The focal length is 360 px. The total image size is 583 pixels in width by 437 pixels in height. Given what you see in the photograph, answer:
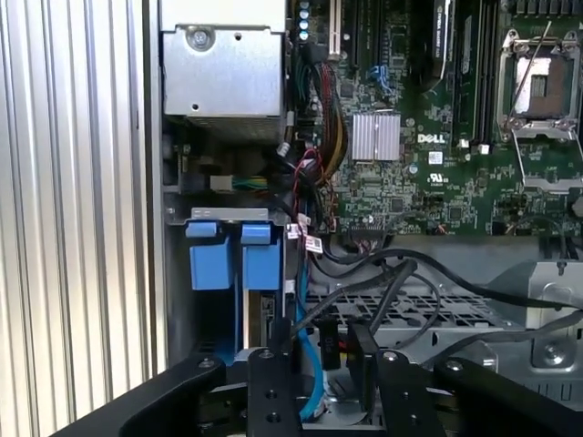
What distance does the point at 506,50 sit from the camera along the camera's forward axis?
0.336m

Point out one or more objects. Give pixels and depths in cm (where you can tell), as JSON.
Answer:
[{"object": "disk", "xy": [244, 259], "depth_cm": 21.0}, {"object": "black wires", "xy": [403, 268]}]

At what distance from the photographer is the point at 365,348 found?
5.17 inches

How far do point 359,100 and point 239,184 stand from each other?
0.151m

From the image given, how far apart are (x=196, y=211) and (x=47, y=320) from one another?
10.58 inches

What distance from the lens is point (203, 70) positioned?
0.191 m

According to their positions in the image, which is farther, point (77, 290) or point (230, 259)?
point (77, 290)

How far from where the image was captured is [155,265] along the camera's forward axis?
0.655 feet

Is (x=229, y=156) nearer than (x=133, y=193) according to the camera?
Yes

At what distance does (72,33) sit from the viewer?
341 millimetres

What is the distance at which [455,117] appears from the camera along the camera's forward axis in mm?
338

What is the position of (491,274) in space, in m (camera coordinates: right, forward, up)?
(0.209, 0.373, -0.053)

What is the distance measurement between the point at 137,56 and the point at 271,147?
6.34 inches

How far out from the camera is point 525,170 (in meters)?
0.352

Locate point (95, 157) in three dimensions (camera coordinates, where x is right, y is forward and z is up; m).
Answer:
(-0.193, 0.353, 0.065)

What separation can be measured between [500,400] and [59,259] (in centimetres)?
39.1

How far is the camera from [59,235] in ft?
1.175

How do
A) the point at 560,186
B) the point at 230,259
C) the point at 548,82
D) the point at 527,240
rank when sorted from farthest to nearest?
the point at 527,240, the point at 548,82, the point at 560,186, the point at 230,259
